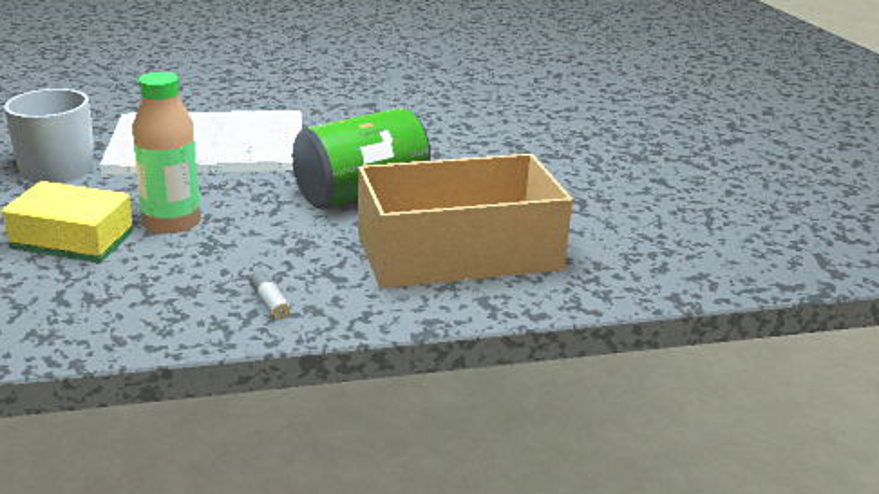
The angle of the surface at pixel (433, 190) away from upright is 0 deg.
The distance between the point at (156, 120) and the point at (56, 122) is 14.8 cm.
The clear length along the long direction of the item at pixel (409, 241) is 14.7 cm.
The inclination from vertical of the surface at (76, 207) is 90 deg.
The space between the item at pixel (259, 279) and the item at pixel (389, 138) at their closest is 11.2 cm.
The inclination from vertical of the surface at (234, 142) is 90 deg.
